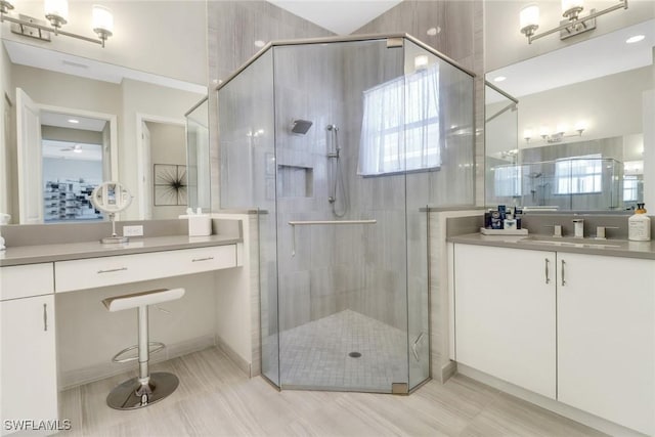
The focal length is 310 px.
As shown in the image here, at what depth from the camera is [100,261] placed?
5.05 ft

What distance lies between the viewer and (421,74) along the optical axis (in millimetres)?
2039

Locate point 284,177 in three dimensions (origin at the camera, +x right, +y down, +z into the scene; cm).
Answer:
(-33, -31, 233)

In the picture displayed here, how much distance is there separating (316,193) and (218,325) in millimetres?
1308

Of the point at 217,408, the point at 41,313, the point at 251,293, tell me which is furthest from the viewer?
the point at 251,293

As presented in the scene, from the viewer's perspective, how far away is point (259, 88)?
2.15 metres

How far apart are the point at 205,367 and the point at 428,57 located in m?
2.61

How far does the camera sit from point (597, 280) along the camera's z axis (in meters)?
1.40

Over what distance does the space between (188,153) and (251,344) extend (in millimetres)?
1469

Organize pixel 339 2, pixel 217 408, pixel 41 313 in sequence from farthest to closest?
pixel 339 2, pixel 217 408, pixel 41 313

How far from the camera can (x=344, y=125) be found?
2.42 metres

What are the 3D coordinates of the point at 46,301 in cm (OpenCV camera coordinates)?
(-129, 38, 141)

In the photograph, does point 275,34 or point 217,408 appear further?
point 275,34

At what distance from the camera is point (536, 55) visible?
1.98 meters

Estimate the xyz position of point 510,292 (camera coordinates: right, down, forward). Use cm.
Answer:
(101, 41, 169)

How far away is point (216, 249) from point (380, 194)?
1169 mm

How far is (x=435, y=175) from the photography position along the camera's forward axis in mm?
2070

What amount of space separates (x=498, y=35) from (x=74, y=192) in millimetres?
2997

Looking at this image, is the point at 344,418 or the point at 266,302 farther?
the point at 266,302

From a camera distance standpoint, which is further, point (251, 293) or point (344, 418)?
point (251, 293)

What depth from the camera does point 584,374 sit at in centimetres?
145

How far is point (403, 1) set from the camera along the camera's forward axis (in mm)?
2752

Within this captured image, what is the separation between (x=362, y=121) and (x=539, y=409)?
2065 millimetres
